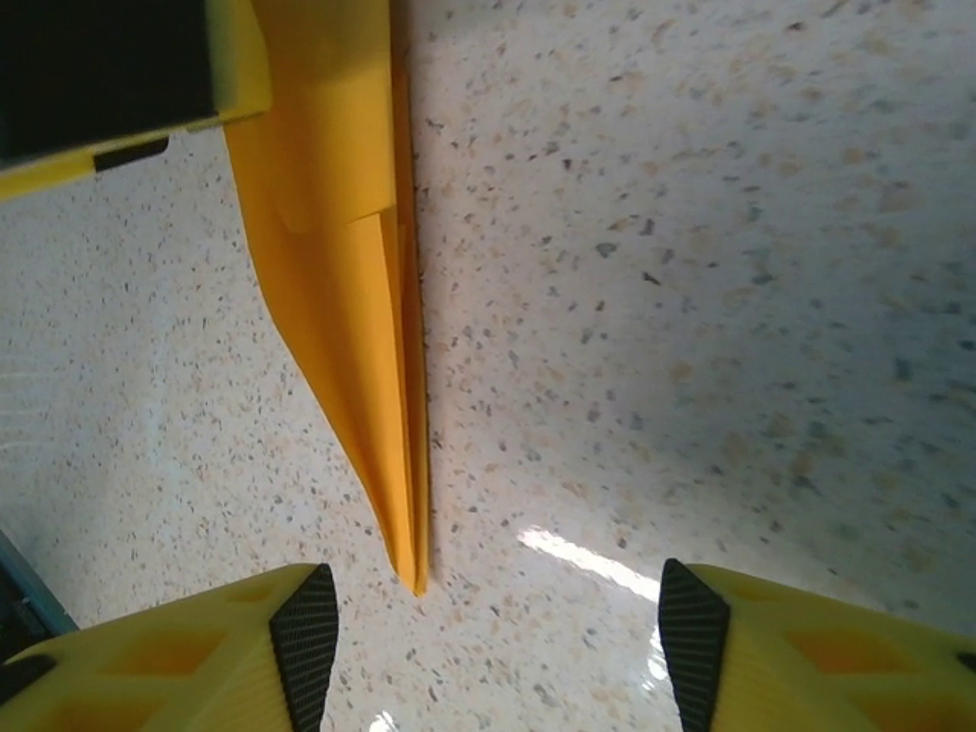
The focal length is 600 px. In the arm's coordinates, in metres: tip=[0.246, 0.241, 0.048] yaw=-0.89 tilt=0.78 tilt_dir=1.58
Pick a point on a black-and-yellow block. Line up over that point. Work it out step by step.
Black-and-yellow block: pixel (105, 75)
Going straight down, the gripper lands at: (616, 535)
Error right in the image ≈ -0.045 m
Error up in the image ≈ 0.081 m
Image right, in the arm's axes = (cos(yaw), sin(yaw)) = (cos(-0.89), sin(-0.89)) = (0.629, -0.777)
Image up, in the arm's axes = (-sin(yaw), cos(yaw)) = (0.777, 0.629)
Move = error right · image right + error up · image up = -0.045 · (0.629, -0.777) + 0.081 · (0.777, 0.629) = (0.035, 0.086) m
Goal = tip + move = (0.246, 0.241) + (0.035, 0.086) = (0.281, 0.327) m
Distance to move = √(0.035² + 0.086²) = 0.093 m
Already lined up (within 0.02 m)? 0.093 ≥ 0.02, so no
